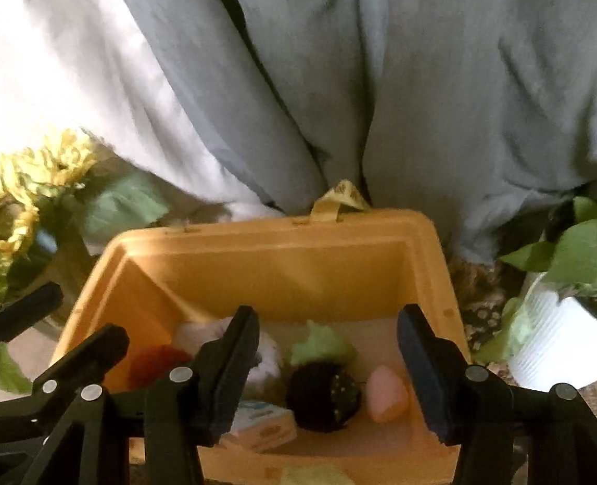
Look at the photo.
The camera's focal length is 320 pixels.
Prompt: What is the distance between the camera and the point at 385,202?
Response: The depth is 28.2 cm.

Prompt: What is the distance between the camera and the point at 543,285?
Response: The depth is 16.6 cm.

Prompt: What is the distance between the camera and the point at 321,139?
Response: The depth is 27.6 cm.

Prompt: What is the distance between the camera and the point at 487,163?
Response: The depth is 23.7 cm.

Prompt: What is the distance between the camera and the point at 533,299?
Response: The depth is 17.5 cm.

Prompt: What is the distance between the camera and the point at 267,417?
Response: The depth is 21.0 cm.

